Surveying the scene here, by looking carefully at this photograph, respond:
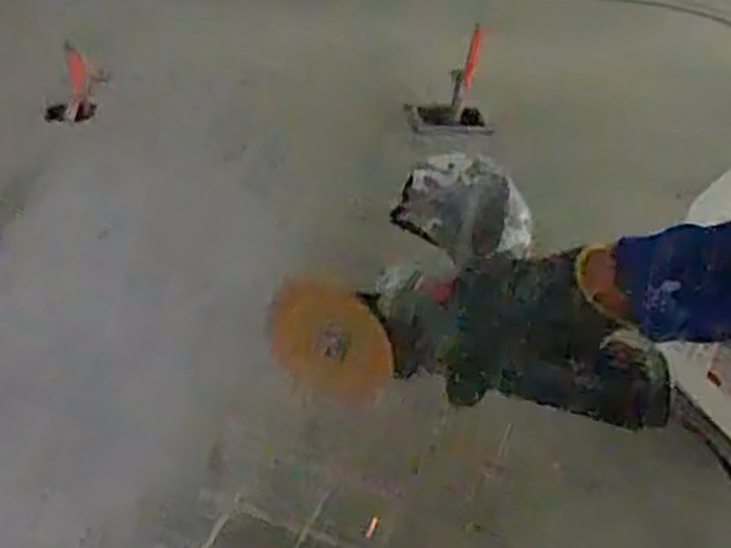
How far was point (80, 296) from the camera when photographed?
1203 millimetres

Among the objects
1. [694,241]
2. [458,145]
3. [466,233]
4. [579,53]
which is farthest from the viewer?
[579,53]

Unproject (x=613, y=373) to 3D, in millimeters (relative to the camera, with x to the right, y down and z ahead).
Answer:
(170, 68, 586)

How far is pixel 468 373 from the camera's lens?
62.0 centimetres

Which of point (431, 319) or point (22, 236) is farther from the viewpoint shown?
point (22, 236)

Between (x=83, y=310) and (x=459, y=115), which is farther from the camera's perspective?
(x=459, y=115)

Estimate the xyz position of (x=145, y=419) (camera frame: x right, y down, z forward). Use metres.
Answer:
(-0.313, 0.206, 1.208)

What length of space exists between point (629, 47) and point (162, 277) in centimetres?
121.6

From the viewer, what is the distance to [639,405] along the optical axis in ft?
1.909

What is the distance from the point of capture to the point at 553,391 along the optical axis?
1.989ft

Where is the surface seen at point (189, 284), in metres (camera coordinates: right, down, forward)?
(-0.274, 0.016, 1.325)

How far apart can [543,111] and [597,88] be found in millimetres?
140

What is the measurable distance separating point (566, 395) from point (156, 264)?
0.853 metres

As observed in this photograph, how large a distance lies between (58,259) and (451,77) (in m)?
0.915

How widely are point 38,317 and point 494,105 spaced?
109.0 centimetres

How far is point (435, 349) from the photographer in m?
0.619

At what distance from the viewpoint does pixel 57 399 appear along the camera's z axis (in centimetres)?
115.5

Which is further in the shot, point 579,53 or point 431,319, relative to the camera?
point 579,53

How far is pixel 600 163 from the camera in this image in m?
2.082

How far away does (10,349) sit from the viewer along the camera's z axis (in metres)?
1.131

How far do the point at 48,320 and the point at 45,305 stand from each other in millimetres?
21

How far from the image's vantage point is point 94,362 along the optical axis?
1207 mm

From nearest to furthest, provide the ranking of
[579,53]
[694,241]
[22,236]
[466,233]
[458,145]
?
[694,241]
[466,233]
[22,236]
[458,145]
[579,53]
